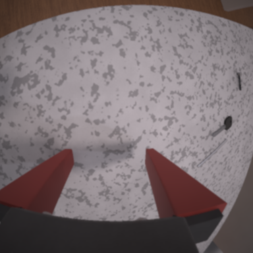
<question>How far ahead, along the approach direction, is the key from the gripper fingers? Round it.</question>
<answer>approx. 2 inches</answer>
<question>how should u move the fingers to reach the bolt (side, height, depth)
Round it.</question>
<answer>8 inches to the right, 3 inches up, 2 inches forward</answer>
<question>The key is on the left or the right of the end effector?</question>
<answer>right</answer>
